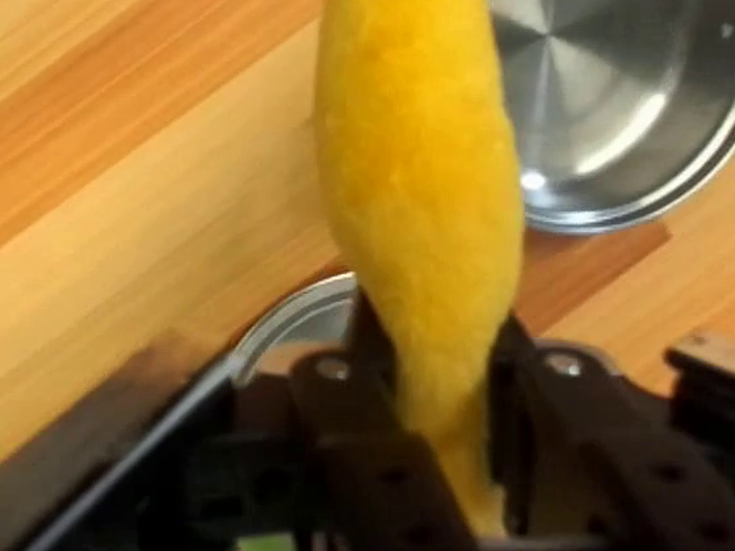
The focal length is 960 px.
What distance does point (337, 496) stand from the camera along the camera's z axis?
0.10 meters

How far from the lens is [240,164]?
0.901ft

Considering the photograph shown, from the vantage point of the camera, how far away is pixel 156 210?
10.70 inches

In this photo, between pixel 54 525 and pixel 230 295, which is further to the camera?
pixel 230 295

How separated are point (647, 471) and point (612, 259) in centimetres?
21.8

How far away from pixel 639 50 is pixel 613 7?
0.01 metres

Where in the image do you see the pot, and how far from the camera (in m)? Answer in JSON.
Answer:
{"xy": [629, 38], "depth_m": 0.275}

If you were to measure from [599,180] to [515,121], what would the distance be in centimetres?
2.9

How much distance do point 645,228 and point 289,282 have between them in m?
0.12

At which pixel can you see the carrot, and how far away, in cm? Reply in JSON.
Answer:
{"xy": [415, 105], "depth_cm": 14.1}

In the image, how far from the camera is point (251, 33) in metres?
0.26

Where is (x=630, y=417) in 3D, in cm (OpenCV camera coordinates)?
(3.1, 1.7, 12.0)

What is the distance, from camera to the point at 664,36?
10.85 inches

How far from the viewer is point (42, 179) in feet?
0.85

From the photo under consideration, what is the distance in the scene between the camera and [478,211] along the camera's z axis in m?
0.14

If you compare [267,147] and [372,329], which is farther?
[267,147]

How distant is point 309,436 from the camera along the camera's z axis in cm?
11.6

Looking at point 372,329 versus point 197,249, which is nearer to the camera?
point 372,329

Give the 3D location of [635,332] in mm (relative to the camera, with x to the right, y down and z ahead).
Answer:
(86, 18, 325)
